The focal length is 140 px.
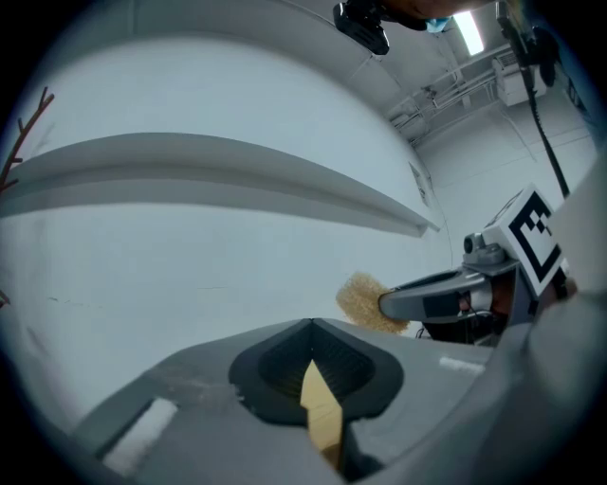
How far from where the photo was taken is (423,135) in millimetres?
1612

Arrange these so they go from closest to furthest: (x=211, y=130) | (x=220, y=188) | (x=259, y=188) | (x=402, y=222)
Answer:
1. (x=211, y=130)
2. (x=220, y=188)
3. (x=259, y=188)
4. (x=402, y=222)

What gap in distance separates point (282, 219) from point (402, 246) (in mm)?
1002

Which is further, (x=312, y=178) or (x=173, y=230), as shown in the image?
(x=312, y=178)

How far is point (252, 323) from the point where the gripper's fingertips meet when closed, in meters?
0.428

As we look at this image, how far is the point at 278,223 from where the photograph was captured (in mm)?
541

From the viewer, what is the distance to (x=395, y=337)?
6.1 cm

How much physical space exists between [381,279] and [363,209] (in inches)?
17.46

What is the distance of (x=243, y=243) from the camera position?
46.3 centimetres

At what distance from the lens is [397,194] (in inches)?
32.09

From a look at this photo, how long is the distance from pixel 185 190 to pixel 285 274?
0.462 m

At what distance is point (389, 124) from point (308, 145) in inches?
67.41

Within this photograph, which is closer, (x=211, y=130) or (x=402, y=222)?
(x=211, y=130)

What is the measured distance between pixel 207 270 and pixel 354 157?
2.575 ft

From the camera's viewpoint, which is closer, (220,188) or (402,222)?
(220,188)

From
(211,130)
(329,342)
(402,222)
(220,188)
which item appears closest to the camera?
(329,342)

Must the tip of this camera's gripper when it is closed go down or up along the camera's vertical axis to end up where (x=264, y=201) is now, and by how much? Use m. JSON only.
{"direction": "up", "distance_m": 0.217}

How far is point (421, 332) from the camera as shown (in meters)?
0.912

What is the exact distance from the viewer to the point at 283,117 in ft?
1.477

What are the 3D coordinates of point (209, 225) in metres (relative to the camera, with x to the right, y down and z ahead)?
(-0.317, -0.058, 0.413)

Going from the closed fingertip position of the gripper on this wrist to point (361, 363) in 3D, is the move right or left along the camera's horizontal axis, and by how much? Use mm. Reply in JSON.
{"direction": "right", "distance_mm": 18}

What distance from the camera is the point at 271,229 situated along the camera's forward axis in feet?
1.715

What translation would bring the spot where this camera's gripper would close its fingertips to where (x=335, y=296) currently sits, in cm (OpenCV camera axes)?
(12.1, 18.6, 50.0)

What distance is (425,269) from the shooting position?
125.6cm

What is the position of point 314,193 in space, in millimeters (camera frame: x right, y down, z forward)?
(38, -237, 654)

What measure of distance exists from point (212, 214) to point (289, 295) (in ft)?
1.290

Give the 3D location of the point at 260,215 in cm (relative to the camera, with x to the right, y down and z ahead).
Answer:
(-17.0, -10.4, 51.0)
